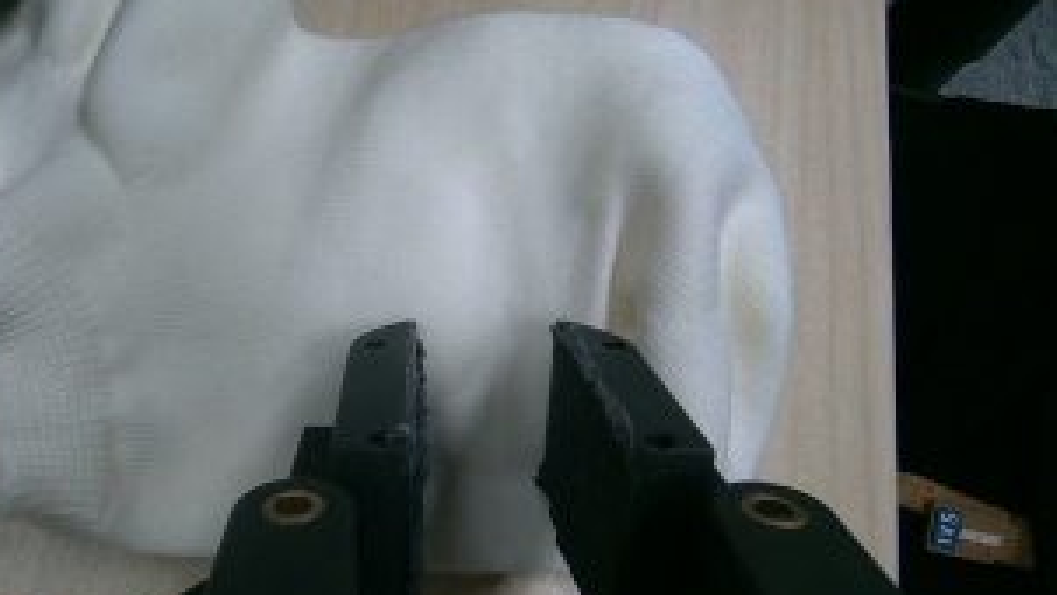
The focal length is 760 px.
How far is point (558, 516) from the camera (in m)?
0.089
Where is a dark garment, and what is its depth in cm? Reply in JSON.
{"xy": [1027, 351], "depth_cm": 22.7}
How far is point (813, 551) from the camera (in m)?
0.063
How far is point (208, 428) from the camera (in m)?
0.110
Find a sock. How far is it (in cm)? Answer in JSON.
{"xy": [379, 180], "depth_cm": 11.7}
